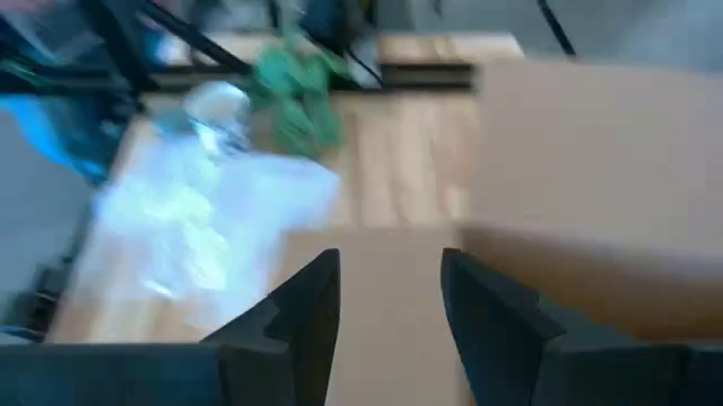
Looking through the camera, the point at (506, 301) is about 71 mm away.
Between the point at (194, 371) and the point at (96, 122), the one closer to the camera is the point at (194, 371).
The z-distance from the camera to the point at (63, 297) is 476 mm.
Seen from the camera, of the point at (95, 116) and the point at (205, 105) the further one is the point at (95, 116).
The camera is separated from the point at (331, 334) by 87 mm.
